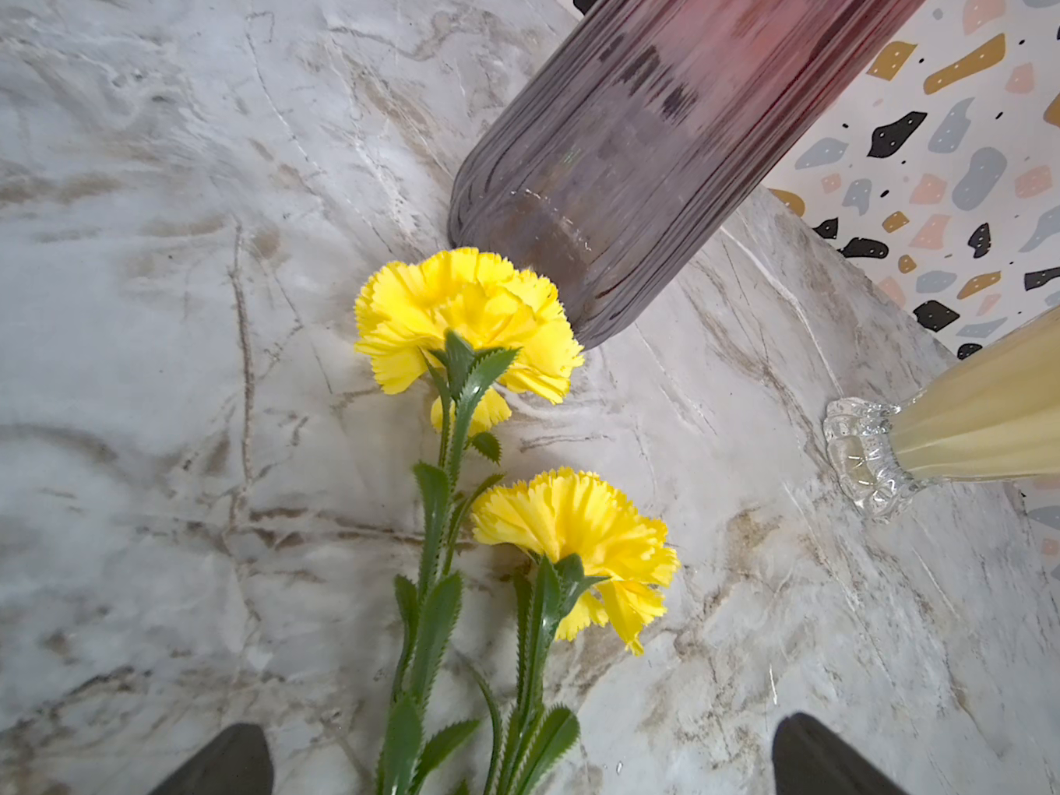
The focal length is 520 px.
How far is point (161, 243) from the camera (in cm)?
17.2
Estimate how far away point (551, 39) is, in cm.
34.2
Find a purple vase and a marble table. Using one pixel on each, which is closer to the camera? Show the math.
Purple vase: pixel (655, 124), depth ≈ 17.1 cm
Marble table: pixel (24, 366), depth ≈ 14.3 cm
Depths: 14.3 < 17.1
Closer to the camera: marble table
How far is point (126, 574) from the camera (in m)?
0.14
